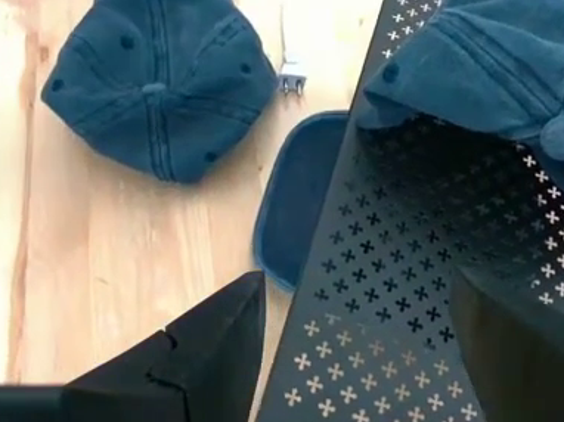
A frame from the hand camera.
fingertips → the blue hat at (536, 64) ... 13 cm
